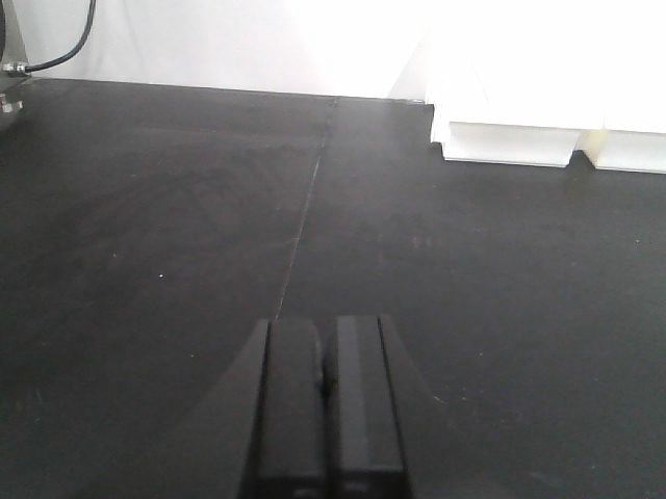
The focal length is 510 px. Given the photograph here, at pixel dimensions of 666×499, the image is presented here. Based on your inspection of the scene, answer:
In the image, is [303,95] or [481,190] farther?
[303,95]

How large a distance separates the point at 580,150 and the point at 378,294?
34.8cm

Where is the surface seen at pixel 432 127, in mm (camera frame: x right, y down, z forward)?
(138, -125, 647)

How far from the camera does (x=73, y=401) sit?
28.6cm

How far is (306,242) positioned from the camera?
42.2cm

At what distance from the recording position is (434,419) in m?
0.078

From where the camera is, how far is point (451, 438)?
0.074 metres

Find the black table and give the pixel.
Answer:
[157,260]

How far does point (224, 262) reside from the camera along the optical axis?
1.301 feet

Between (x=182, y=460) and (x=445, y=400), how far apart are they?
252mm

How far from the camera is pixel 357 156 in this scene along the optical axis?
56.8 cm

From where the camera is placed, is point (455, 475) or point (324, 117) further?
point (324, 117)

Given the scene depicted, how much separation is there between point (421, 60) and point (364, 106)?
10.5 cm

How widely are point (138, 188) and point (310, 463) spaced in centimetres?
46.1

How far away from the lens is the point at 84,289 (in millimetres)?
366

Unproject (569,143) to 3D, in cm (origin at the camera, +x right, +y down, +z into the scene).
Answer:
(25.1, -8.4, 52.7)

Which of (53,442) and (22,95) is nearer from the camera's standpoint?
(53,442)

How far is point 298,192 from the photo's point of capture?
493mm
